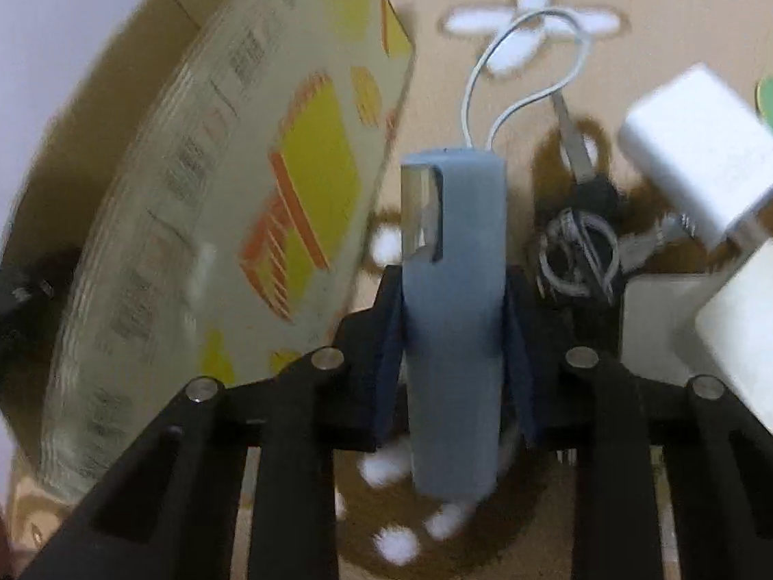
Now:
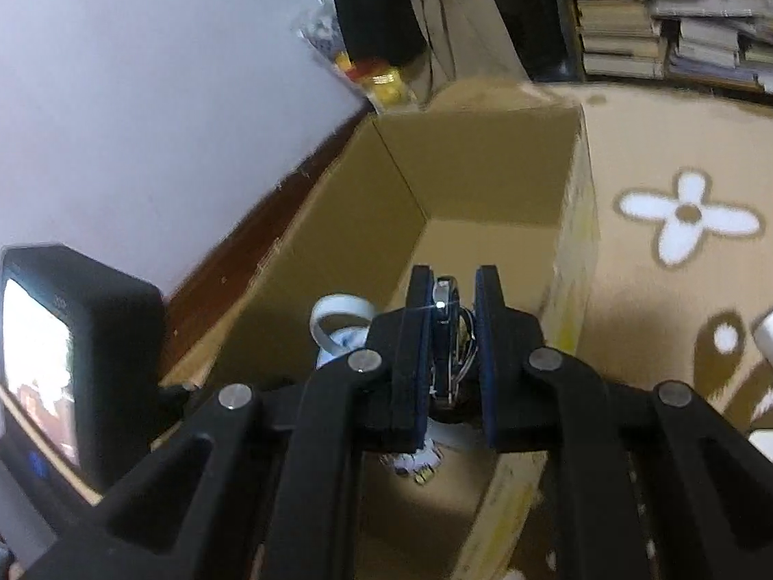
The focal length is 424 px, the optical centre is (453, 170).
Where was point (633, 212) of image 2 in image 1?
[459, 27]
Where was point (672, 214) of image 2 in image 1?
[507, 24]
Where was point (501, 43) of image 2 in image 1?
out of view
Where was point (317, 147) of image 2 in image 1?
hidden
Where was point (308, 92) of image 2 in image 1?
hidden
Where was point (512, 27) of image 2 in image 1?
out of view
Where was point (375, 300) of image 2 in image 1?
hidden
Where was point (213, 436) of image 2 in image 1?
on the gripper
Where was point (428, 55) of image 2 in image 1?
out of view
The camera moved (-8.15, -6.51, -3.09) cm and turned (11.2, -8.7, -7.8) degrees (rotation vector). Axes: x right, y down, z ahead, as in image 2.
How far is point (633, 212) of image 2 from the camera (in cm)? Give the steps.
Same point in image 1: (459, 27)
Lens distortion: too large to triangulate
Estimated depth ~ 29.3 cm
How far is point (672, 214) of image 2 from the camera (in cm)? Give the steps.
Same point in image 1: (507, 24)
Lens distortion: too large to triangulate
Estimated depth ~ 28.0 cm
